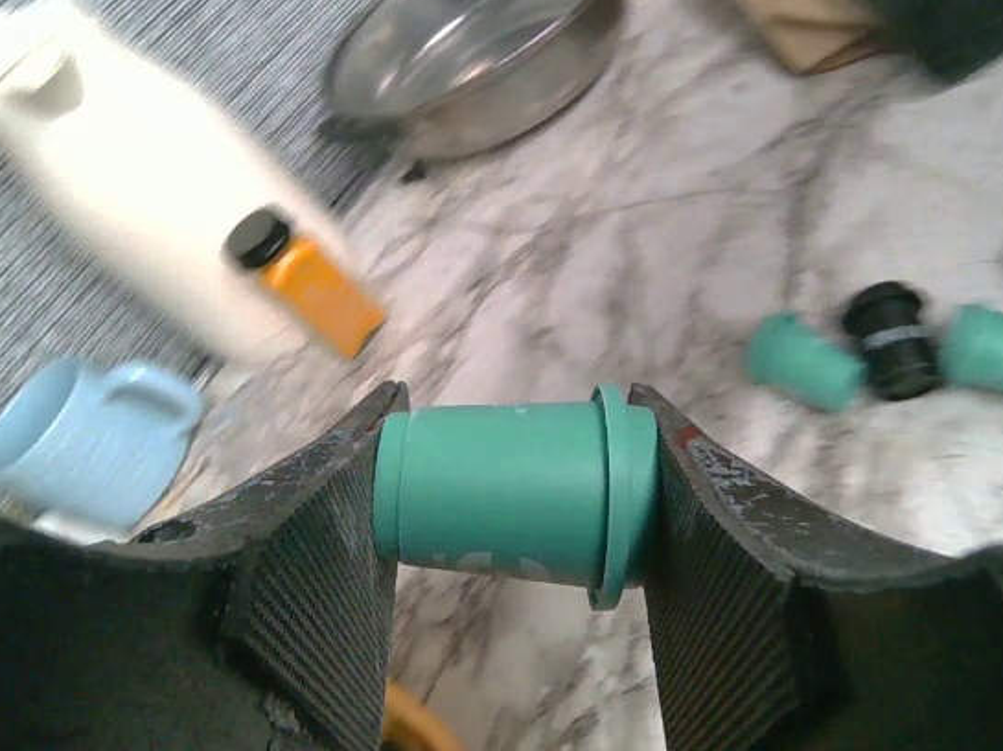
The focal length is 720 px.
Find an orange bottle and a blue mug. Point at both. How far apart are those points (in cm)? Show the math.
Orange bottle: pixel (295, 271), depth ≈ 43.7 cm
Blue mug: pixel (91, 442), depth ≈ 44.1 cm
Offset across the image ≈ 16.6 cm
Depth offset = 44.1 − 43.7 = 0.4 cm
Distance = √(offset across the image² + depth offset²) = √(16.6² + 0.4²) = 16.6 cm
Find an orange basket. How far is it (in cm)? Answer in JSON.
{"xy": [402, 713], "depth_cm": 24.3}
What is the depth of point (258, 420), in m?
0.487
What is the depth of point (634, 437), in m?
0.116
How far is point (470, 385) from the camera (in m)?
0.420
